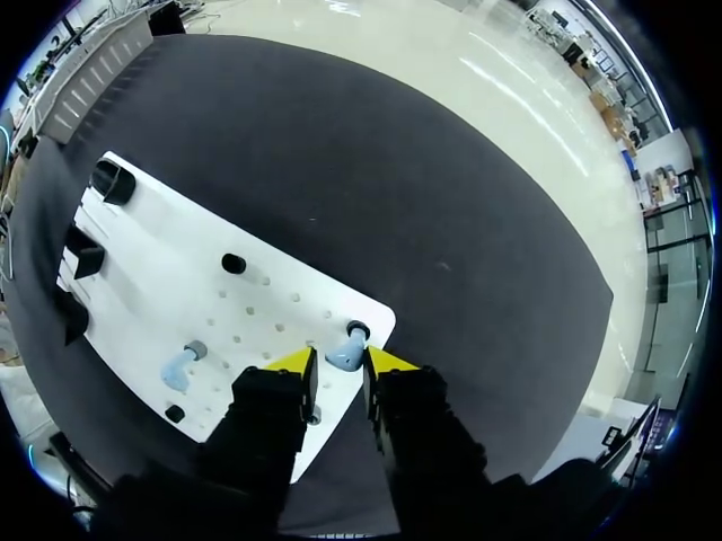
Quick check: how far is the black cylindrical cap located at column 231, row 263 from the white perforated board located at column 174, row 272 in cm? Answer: Approximately 4.9 cm.
